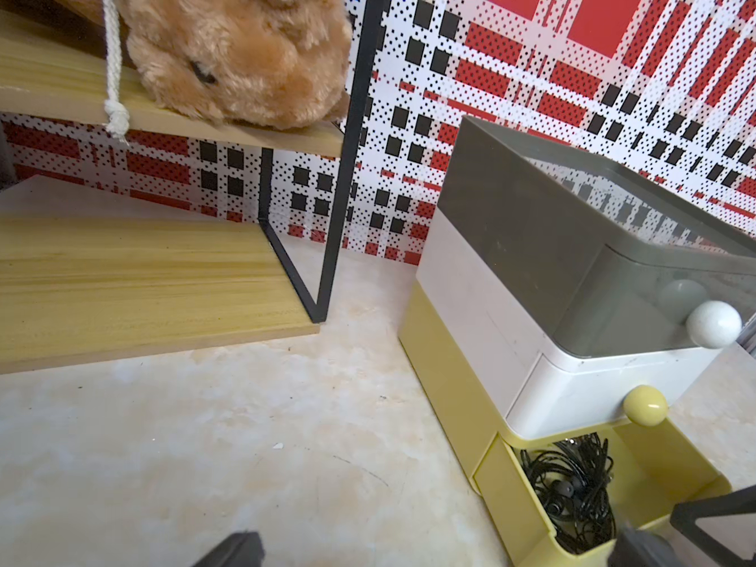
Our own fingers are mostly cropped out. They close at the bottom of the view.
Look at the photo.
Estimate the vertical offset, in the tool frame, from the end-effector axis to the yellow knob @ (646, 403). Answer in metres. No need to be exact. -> 0.08 metres down.
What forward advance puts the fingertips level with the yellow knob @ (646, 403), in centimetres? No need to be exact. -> 16 centimetres.
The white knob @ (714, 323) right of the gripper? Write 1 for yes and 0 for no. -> 1
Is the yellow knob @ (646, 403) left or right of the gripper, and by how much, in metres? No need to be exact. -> 0.15 metres to the right.
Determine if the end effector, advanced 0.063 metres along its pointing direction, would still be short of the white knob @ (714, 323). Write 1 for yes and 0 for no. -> 1
